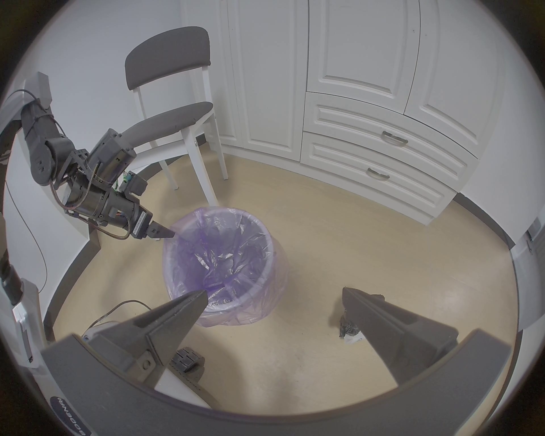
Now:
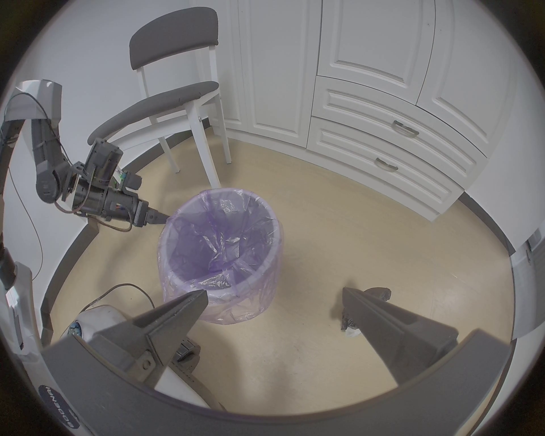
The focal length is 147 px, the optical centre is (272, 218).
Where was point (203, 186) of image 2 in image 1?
[201, 202]
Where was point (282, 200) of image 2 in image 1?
[278, 214]
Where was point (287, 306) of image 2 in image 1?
[286, 317]
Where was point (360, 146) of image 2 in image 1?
[352, 157]
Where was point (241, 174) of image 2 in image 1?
[238, 190]
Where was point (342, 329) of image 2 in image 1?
[341, 337]
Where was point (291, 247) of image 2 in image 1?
[288, 260]
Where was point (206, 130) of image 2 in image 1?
[202, 147]
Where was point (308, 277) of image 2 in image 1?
[306, 288]
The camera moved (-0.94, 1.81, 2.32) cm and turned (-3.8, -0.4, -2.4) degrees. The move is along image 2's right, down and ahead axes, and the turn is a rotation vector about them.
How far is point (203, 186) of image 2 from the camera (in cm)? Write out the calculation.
Same point in image 1: (201, 202)
Lens distortion: small
Corrected for the turn = (201, 202) rotated by (3.8, 0.4, 2.4) degrees = (202, 189)
Parallax in y = 189 - 186 = 3 px, too small to triangulate
Estimated depth ≈ 68.8 cm
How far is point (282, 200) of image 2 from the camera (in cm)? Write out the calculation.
Same point in image 1: (278, 214)
Lens distortion: small
Corrected for the turn = (278, 214) rotated by (3.8, 0.4, 2.4) degrees = (279, 204)
Parallax in y = 204 - 200 = 4 px, too small to triangulate
Estimated depth ≈ 62.5 cm
